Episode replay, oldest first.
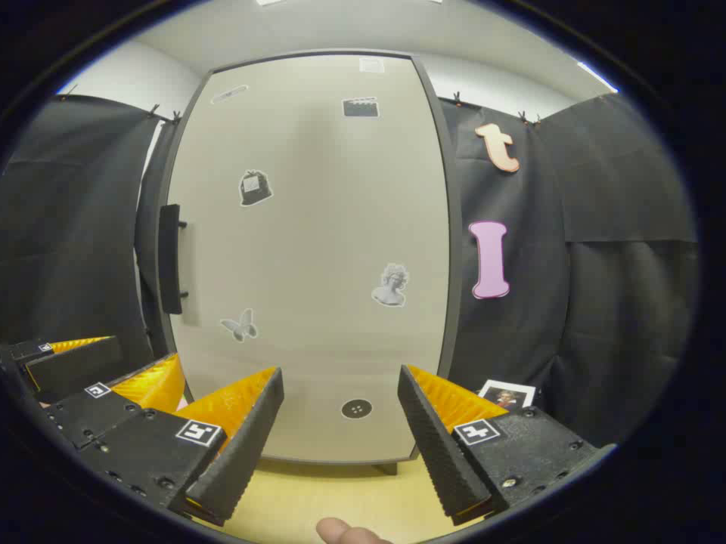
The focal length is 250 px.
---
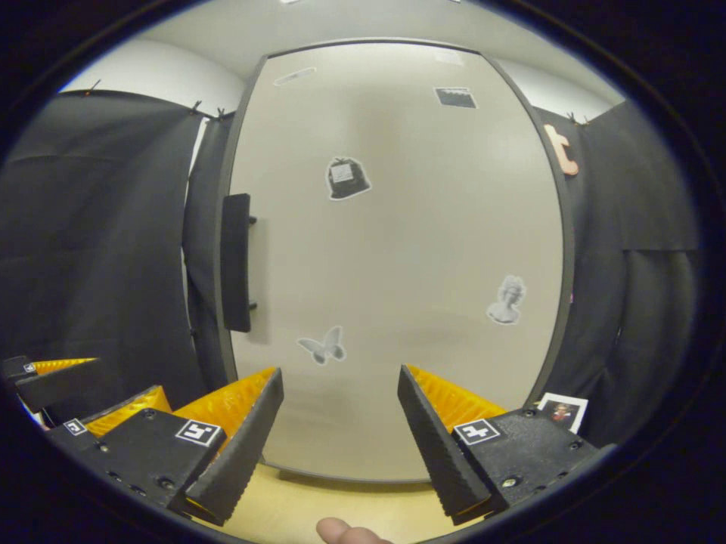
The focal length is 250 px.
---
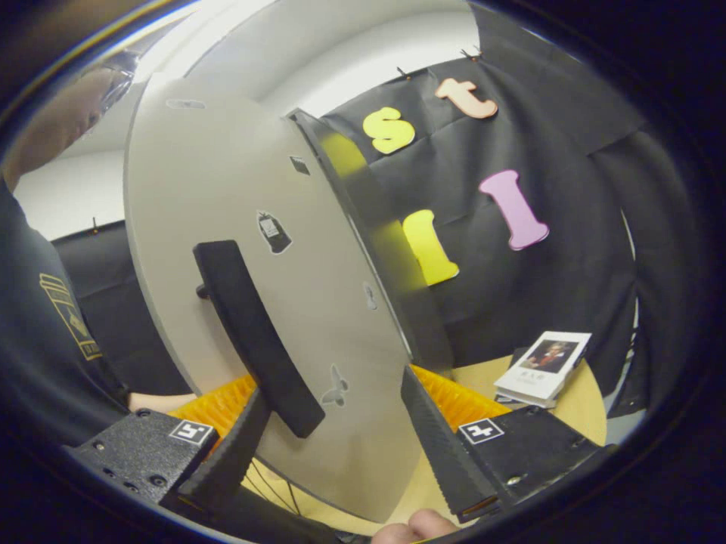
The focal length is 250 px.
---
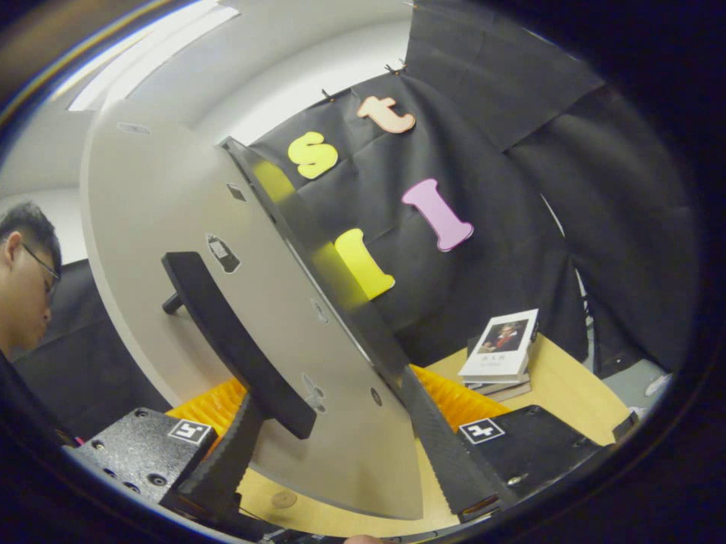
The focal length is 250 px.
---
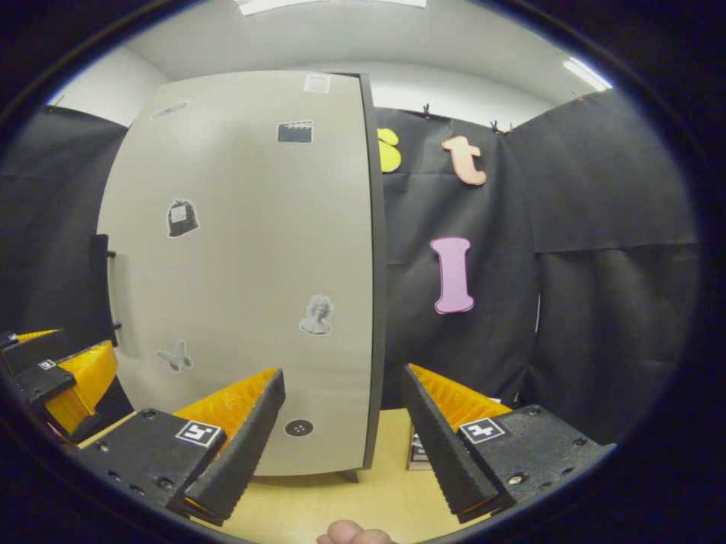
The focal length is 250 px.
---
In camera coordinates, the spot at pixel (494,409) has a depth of 8.2 centimeters.
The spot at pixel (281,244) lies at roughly 20.7 centimeters from the camera.
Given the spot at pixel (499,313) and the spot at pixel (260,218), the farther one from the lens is the spot at pixel (499,313).
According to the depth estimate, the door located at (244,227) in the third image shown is 18.5 centimeters from the camera.
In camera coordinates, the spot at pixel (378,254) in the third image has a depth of 39.1 centimeters.
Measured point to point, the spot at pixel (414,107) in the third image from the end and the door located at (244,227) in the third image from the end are 99.9 centimeters apart.
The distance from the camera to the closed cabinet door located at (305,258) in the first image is 26.4 centimeters.
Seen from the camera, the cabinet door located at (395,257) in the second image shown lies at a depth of 22.0 centimeters.
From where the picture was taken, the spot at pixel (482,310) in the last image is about 80.7 centimeters away.
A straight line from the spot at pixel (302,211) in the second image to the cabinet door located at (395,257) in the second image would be 10.3 centimeters long.
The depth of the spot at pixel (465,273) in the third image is 73.2 centimeters.
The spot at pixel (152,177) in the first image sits 64.7 centimeters from the camera.
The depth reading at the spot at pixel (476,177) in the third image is 71.2 centimeters.
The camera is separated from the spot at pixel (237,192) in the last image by 19.7 centimeters.
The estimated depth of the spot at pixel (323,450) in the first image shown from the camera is 29.4 centimeters.
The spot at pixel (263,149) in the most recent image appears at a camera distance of 20.0 centimeters.
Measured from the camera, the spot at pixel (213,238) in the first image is 25.3 centimeters away.
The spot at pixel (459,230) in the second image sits 21.0 centimeters from the camera.
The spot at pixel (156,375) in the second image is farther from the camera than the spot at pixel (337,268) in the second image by 37.9 centimeters.
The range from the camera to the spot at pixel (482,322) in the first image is 86.6 centimeters.
